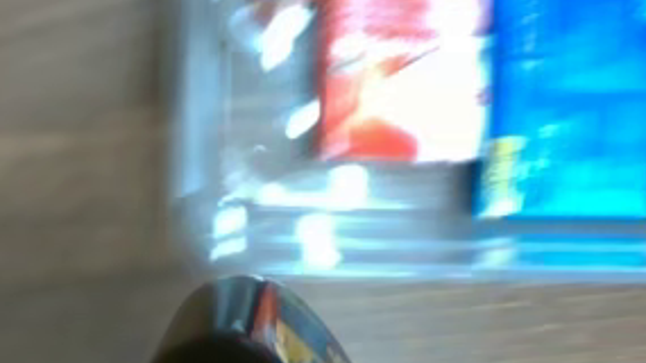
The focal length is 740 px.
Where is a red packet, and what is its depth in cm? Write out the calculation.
Location: (406, 10)
Edges: (320, 57), (483, 57)
Span in the image = 483 - 320 = 163 px
Actual span: about 7.0 cm
Distance = focal length * actual span / span in the image = 740 * 7.0 / 163 = 31.8 cm
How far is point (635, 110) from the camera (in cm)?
31.5
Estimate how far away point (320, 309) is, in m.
0.361
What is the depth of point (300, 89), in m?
0.344
